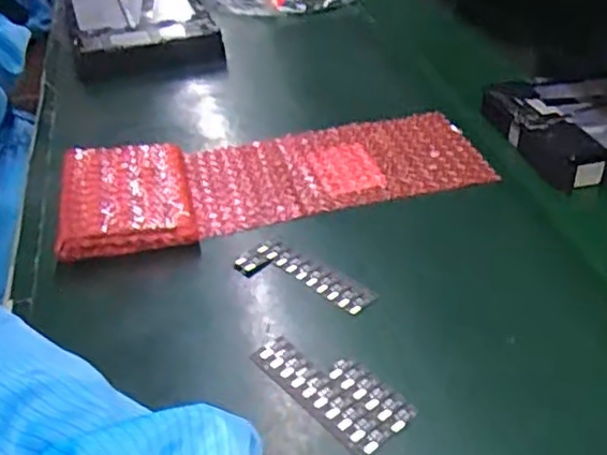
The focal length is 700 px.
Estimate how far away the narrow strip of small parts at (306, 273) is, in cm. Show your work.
Edges: (243, 253), (374, 301)
Physical size ≈ 9.5 cm
Size in the image = √((374 − 243)² + (301 − 253)²) = 140 px
Depth = focal length × physical size / size in the image = 700 × 9.5 / 140 = 47.5 cm
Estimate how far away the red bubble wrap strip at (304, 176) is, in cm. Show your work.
Edges: (58, 218), (493, 168)
Physical size ≈ 35.8 cm
Size in the image = √((493 − 58)² + (218 − 168)²) = 438 px
Depth = focal length × physical size / size in the image = 700 × 35.8 / 438 = 57.2 cm
